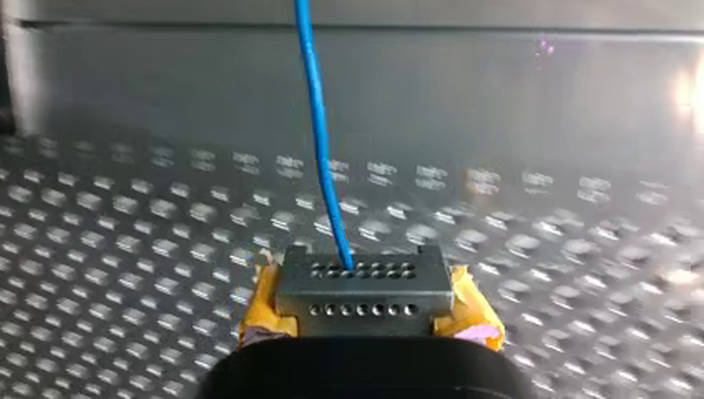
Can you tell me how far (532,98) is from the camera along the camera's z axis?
0.595 ft

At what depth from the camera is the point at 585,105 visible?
0.584 feet

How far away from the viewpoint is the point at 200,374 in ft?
0.84

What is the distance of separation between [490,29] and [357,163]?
0.230 ft

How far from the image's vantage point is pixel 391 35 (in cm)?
18.6

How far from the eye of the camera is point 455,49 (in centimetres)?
18.3

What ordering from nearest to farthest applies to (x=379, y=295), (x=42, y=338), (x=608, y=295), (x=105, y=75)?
1. (x=379, y=295)
2. (x=608, y=295)
3. (x=105, y=75)
4. (x=42, y=338)

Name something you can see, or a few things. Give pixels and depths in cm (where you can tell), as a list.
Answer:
- table (125, 250): 24.4 cm
- cable (321, 142)

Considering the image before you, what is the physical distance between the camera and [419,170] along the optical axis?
7.83 inches

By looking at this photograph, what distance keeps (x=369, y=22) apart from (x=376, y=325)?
0.12 metres

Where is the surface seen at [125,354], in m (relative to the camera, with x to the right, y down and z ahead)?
(-0.121, 0.075, 0.265)

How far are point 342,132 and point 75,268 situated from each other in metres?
0.16

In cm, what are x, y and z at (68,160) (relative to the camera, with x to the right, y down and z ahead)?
(-13.5, -2.5, 23.7)

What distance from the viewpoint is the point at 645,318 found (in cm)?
19.6

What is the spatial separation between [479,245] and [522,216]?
2.0cm

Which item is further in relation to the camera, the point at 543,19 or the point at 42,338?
the point at 42,338

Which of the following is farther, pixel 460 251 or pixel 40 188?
pixel 40 188

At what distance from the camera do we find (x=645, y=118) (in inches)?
6.88
